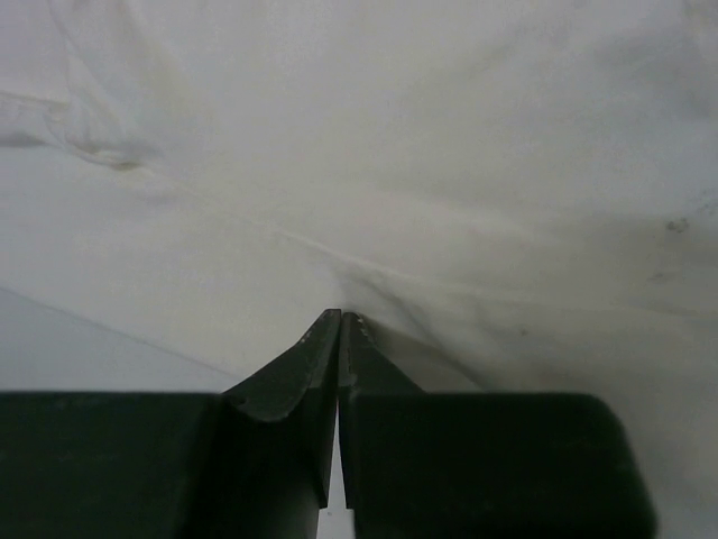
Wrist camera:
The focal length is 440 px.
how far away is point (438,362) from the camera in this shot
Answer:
14.0 centimeters
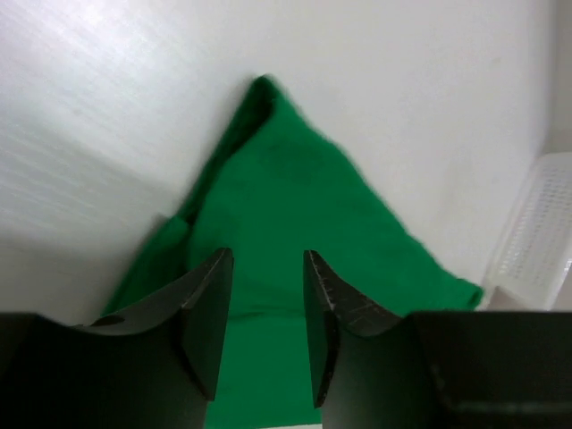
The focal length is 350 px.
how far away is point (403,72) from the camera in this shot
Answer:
25.2 centimeters
